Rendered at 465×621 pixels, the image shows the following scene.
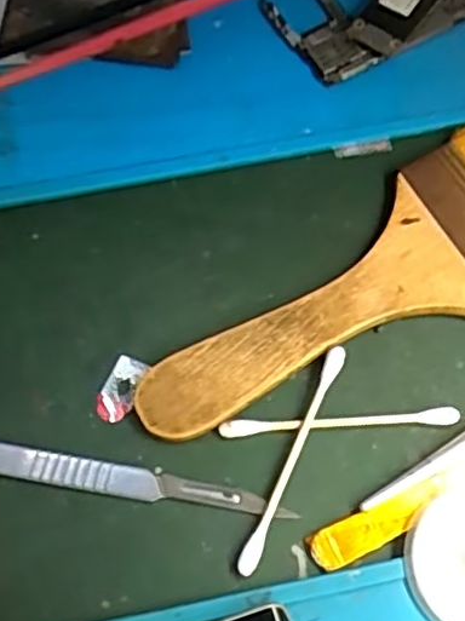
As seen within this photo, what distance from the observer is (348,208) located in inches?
9.60

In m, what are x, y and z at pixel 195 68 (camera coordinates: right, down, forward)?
(-0.012, -0.083, 0.263)

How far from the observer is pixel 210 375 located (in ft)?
0.706

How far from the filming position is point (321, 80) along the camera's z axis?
0.851 ft

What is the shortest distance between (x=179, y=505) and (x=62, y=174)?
0.371ft

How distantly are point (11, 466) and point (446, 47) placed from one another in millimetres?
201

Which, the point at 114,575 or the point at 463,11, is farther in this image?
the point at 463,11

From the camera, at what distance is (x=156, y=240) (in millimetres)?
241

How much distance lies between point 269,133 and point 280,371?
0.277 feet

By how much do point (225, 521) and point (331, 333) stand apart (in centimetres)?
6.4

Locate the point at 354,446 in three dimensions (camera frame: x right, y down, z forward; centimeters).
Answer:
(3.6, 4.0, 21.0)

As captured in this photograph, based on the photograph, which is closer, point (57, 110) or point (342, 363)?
point (342, 363)

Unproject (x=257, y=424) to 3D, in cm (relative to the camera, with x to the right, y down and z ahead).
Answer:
(0.7, 3.3, 21.2)

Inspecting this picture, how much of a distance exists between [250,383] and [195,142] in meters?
0.088

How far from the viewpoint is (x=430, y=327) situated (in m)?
0.227

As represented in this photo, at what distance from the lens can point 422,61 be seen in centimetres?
25.9

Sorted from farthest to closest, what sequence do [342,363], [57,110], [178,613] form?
1. [57,110]
2. [342,363]
3. [178,613]

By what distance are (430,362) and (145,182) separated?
109 mm

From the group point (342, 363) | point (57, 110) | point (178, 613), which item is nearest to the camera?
point (178, 613)

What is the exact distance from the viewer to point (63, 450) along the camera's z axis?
21.1 centimetres

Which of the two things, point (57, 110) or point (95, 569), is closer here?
point (95, 569)

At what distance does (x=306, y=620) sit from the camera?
189 millimetres

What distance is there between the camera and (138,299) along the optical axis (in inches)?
9.14
